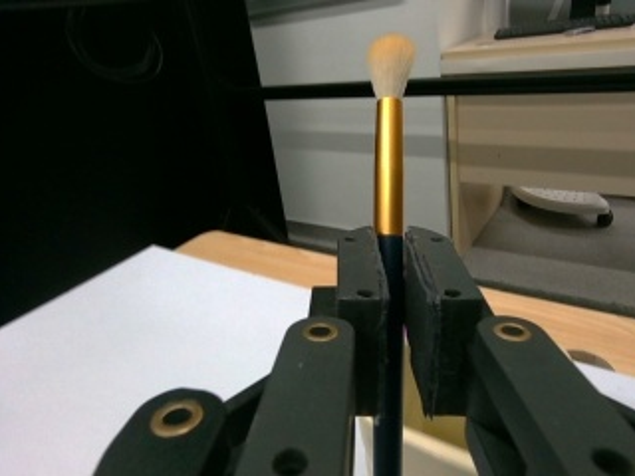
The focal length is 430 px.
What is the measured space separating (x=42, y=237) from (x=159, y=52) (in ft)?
2.22

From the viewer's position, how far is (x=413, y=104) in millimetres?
1367

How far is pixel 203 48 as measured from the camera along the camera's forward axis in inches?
55.11

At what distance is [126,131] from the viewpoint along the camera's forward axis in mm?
1409

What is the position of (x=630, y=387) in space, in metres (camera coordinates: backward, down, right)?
(-0.279, 0.104, 0.216)

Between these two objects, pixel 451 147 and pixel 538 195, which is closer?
pixel 451 147

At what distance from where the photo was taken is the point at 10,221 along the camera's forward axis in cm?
121.2

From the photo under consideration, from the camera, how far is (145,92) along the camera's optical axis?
4.685 feet

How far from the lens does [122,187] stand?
1.43 metres

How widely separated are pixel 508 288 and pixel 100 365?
1.33 metres

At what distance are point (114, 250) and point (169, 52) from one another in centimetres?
67.8

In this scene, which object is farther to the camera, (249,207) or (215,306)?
(249,207)

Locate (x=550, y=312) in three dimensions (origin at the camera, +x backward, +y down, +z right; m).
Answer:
(-0.386, 0.070, 0.219)

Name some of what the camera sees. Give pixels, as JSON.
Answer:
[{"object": "makeup brush", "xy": [389, 149]}]

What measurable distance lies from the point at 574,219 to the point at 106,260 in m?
1.80

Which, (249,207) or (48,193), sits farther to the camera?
(249,207)

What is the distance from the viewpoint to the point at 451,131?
1342 mm

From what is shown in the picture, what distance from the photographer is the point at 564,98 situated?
1109mm
